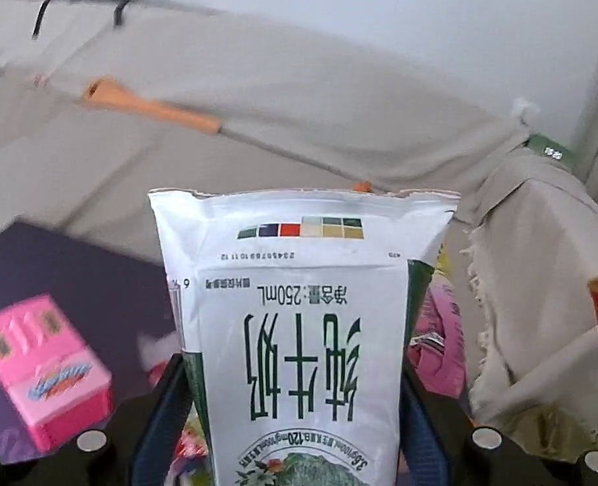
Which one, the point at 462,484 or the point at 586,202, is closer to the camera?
the point at 462,484

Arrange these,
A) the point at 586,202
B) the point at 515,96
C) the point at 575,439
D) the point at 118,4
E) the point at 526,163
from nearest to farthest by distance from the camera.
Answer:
the point at 575,439
the point at 586,202
the point at 526,163
the point at 118,4
the point at 515,96

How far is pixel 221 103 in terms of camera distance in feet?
3.123

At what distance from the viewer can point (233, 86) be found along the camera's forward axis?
36.94 inches

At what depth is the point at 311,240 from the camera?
0.096 meters

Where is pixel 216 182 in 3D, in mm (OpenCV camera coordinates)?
(-149, -111, 714)

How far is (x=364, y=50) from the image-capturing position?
0.988 meters

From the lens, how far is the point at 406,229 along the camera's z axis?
0.320 ft

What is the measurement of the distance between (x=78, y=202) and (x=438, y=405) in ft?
2.003

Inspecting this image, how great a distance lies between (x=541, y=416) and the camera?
0.393m

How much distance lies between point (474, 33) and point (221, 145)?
79.0cm

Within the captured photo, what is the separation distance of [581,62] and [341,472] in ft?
4.391

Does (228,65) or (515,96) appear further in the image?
(515,96)

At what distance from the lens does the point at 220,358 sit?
0.093 metres

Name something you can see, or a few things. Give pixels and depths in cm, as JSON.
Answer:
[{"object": "orange-handled stick", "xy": [153, 106], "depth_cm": 94.1}, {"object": "pink box", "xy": [44, 372], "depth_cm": 23.2}, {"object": "grey-covered sofa", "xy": [61, 155], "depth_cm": 67.4}]

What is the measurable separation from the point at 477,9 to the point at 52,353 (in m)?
1.237

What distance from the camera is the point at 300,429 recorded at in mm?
89

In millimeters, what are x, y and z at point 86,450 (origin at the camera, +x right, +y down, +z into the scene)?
(-42, 41, 64)
